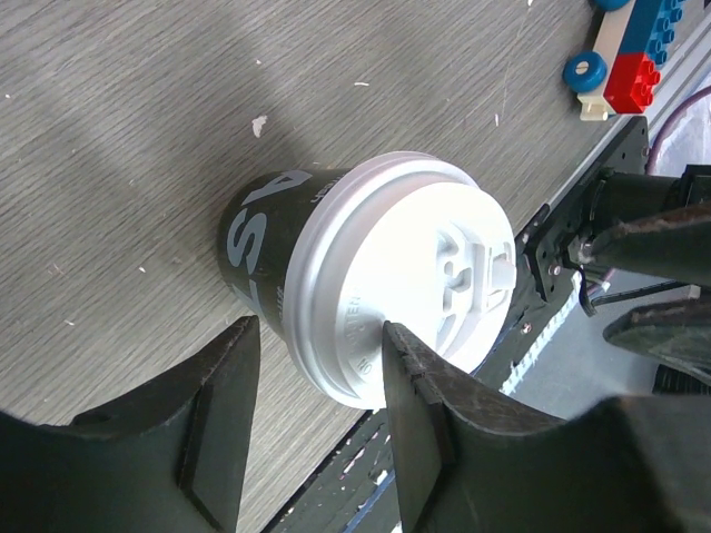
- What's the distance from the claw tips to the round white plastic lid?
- Approximately 3 cm.
